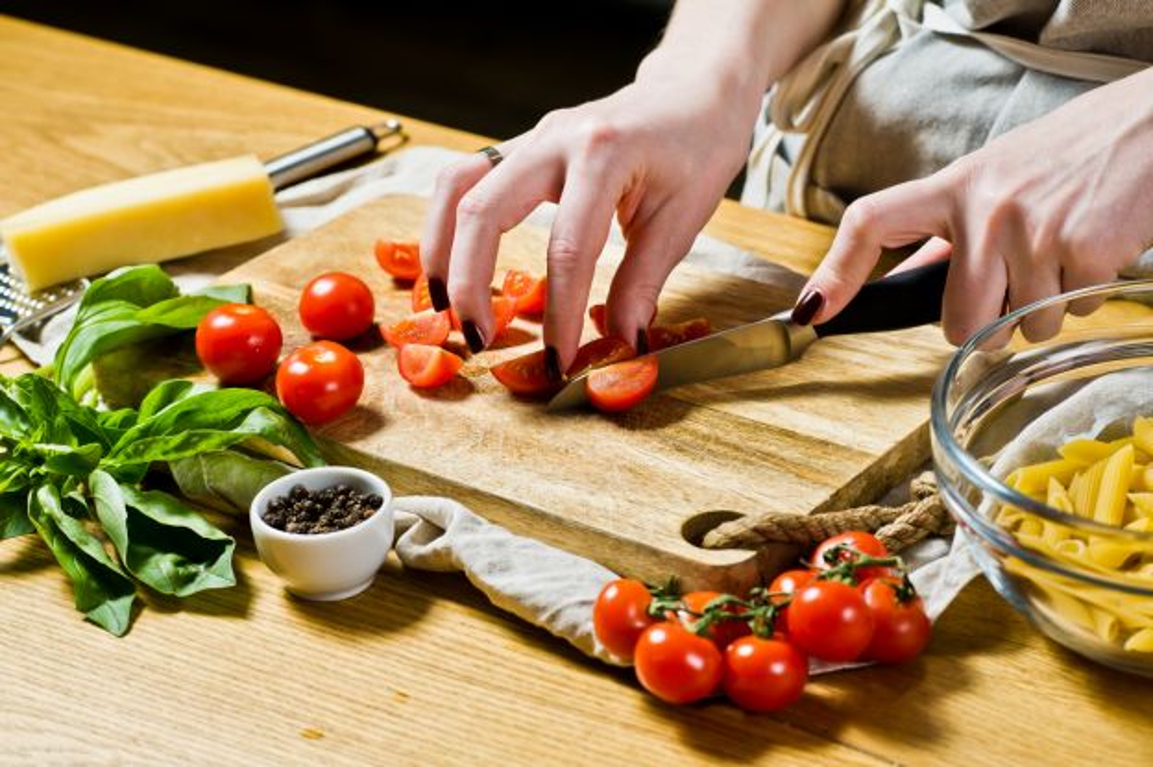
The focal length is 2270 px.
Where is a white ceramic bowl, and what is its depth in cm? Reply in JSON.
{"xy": [326, 549], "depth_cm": 87.9}
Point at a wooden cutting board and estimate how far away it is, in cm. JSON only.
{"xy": [627, 453], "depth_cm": 96.7}
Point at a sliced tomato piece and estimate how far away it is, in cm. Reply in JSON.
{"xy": [621, 383], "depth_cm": 98.7}
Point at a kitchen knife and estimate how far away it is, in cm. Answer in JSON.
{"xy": [786, 335], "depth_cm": 101.9}
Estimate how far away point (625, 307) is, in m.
1.033
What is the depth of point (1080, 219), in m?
0.954
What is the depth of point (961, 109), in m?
1.131
